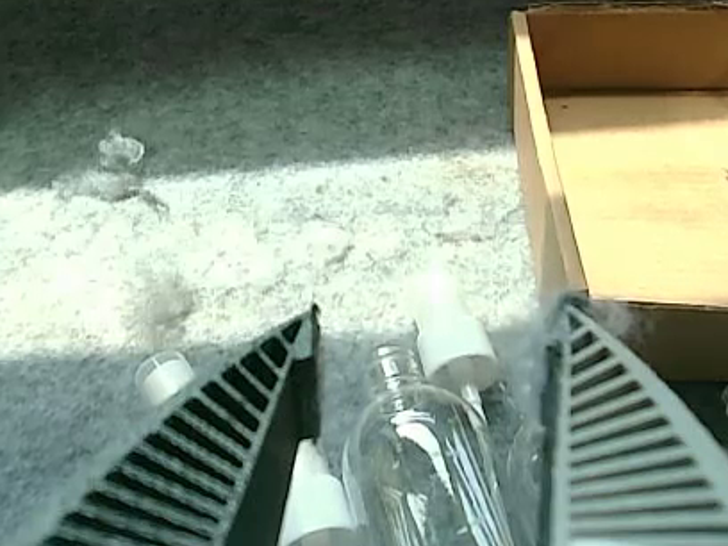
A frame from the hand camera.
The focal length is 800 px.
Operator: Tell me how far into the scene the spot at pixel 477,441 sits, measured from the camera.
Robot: 9.5 inches
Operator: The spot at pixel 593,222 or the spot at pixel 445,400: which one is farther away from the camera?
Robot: The spot at pixel 593,222
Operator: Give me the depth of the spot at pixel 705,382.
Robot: 10.0 inches
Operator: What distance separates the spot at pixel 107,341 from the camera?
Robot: 10.7 inches
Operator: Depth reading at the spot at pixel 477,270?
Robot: 11.3 inches
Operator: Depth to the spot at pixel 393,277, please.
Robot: 11.2 inches
